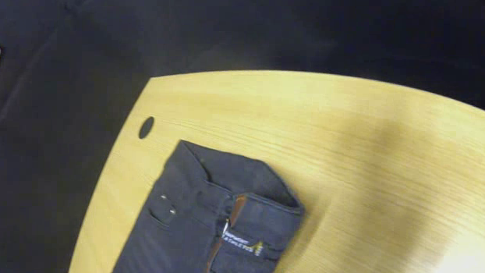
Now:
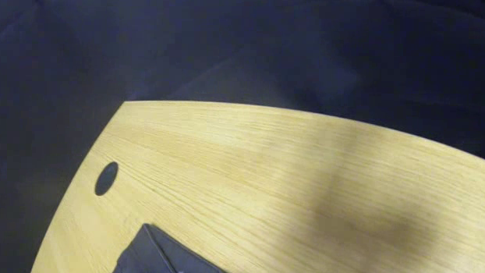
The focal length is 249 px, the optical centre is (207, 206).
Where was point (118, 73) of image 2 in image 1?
[143, 58]
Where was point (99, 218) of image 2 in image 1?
[143, 151]
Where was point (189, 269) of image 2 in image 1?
[201, 155]
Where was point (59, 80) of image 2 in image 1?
[102, 66]
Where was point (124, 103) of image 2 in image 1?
[150, 79]
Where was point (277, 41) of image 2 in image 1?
[260, 22]
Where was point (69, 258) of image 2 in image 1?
[123, 183]
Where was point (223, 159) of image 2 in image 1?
[216, 102]
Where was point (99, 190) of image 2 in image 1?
[141, 135]
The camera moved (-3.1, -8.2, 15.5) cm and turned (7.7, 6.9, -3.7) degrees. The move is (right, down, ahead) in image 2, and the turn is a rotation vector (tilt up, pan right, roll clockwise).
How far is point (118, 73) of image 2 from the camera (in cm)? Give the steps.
In image 1: (143, 58)
Lens distortion: too large to triangulate
Depth by eye ≈ 36.5 cm
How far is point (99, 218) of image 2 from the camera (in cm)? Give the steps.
In image 1: (143, 151)
Lens distortion: too large to triangulate
Depth by eye ≈ 28.2 cm
